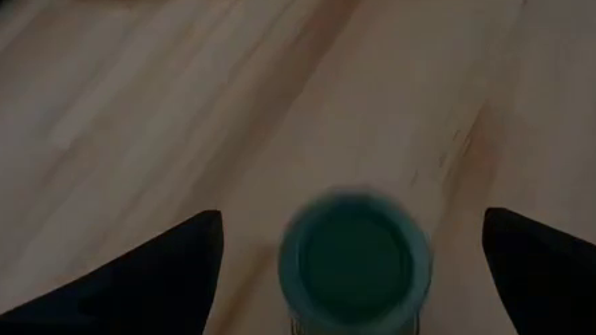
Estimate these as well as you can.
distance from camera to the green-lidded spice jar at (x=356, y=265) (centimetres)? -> 12.8 centimetres.
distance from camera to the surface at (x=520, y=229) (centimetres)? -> 9.0 centimetres.
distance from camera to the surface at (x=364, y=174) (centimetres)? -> 25.9 centimetres.
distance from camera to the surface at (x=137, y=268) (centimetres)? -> 7.4 centimetres.
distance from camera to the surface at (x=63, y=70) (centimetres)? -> 32.7 centimetres.
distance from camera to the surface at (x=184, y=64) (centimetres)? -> 31.7 centimetres.
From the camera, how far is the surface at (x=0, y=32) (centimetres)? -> 35.4 centimetres.
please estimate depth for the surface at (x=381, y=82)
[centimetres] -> 29.1 centimetres.
